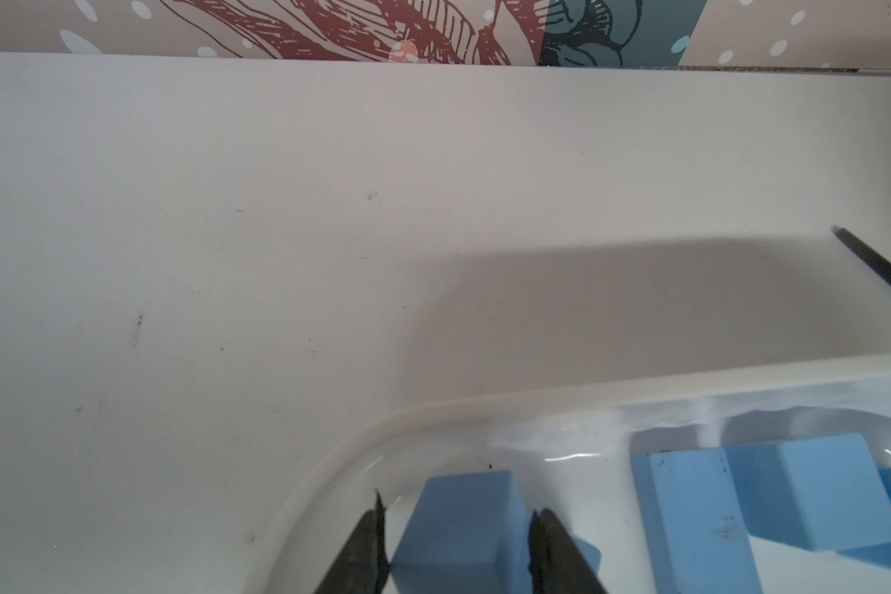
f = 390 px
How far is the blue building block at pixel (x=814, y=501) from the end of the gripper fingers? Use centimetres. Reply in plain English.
11.6 cm from the fingertips.
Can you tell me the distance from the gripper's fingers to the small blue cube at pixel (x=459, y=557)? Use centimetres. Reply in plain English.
1.6 cm, roughly.
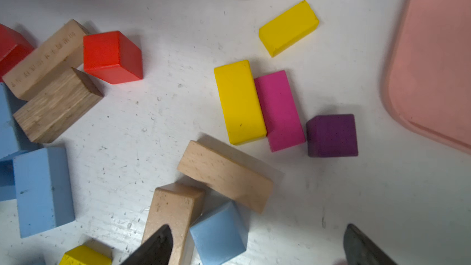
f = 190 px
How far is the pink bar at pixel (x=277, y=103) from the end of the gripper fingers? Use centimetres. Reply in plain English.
9.2 cm from the fingertips.
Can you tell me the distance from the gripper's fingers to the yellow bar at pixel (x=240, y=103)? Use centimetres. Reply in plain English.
8.3 cm, roughly.
